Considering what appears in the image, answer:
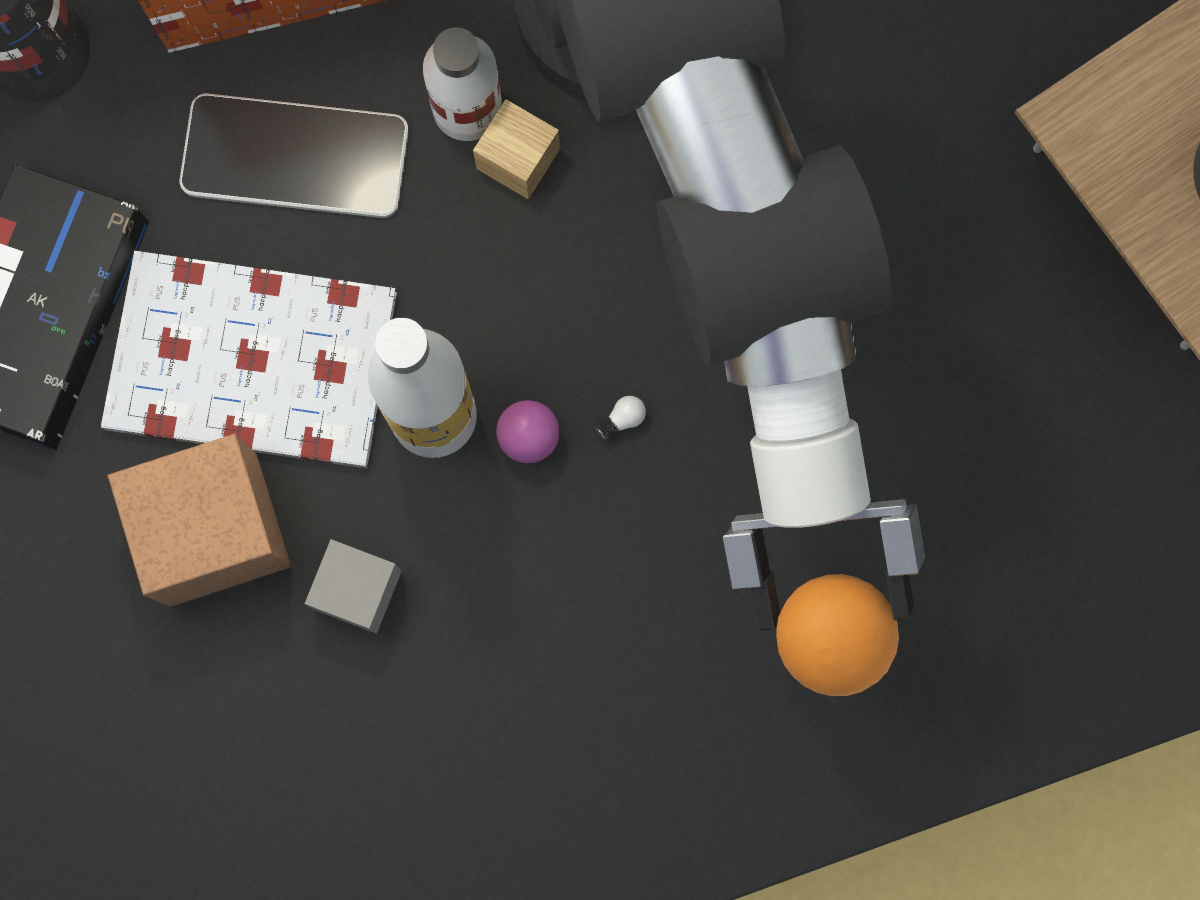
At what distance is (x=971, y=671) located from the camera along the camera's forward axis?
1.390 m

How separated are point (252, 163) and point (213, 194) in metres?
0.035

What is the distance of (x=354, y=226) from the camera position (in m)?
1.442

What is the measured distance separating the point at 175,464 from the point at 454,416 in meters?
0.185

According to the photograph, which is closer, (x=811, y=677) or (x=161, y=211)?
(x=811, y=677)

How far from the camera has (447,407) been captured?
1.278 meters

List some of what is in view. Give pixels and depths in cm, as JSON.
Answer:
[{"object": "box", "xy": [199, 521], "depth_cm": 132.1}, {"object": "block", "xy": [516, 149], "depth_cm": 140.6}]

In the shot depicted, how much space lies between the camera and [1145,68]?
1.395 meters

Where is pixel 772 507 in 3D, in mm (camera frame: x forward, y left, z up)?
(1261, -106, -35)

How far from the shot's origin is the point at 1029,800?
2.054 metres

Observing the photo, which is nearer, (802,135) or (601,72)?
(601,72)

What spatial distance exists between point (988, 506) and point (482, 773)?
0.391m

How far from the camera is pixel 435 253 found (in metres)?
1.438

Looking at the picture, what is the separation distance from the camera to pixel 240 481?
1325 mm

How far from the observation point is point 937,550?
4.604ft

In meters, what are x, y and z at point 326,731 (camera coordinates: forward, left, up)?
(1.384, 0.185, -0.190)

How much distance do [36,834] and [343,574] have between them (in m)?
0.272

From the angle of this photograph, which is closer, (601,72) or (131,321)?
(601,72)
